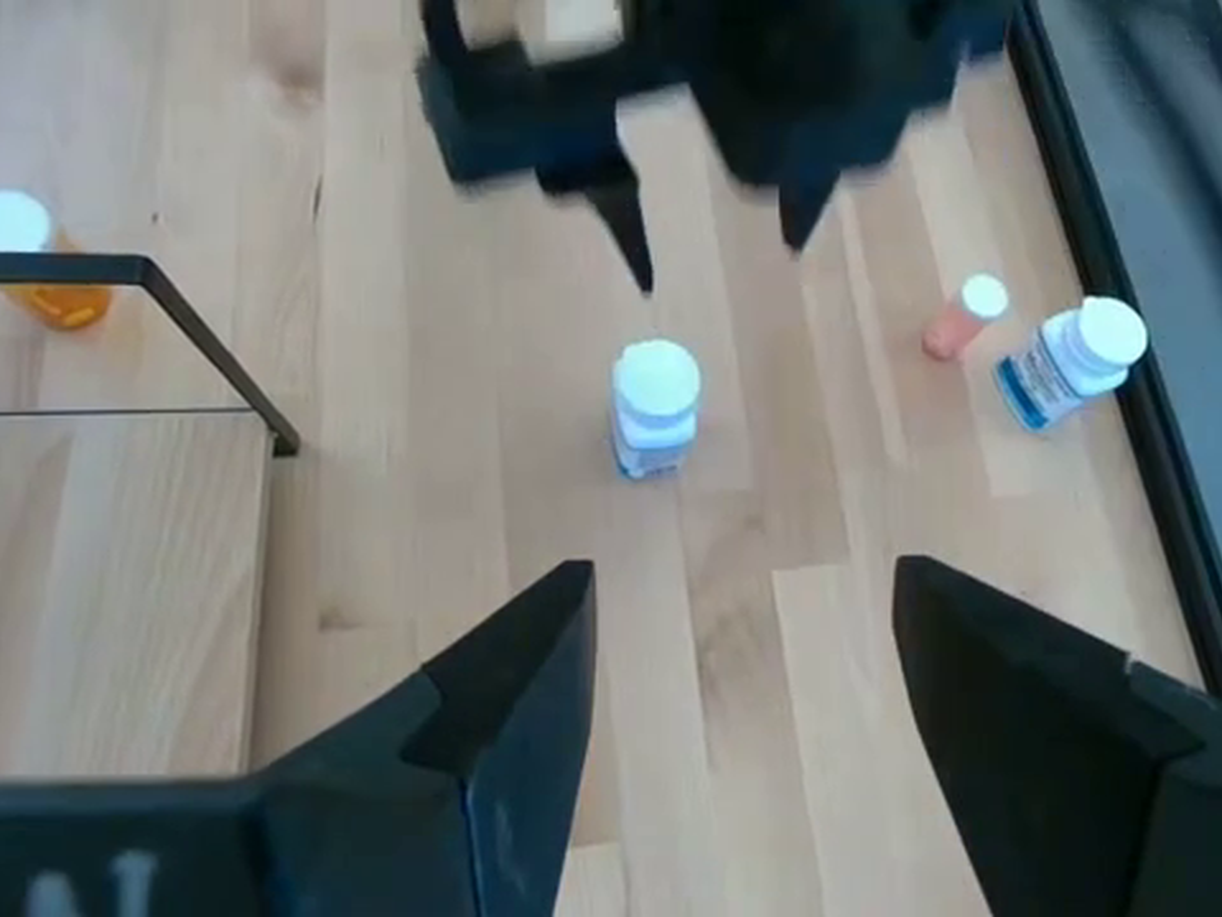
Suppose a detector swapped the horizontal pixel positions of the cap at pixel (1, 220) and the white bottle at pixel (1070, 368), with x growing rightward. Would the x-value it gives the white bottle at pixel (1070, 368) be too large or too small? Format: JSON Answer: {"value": "too small"}
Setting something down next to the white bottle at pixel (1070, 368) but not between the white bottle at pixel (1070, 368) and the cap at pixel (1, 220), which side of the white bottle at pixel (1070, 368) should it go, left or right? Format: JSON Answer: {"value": "right"}
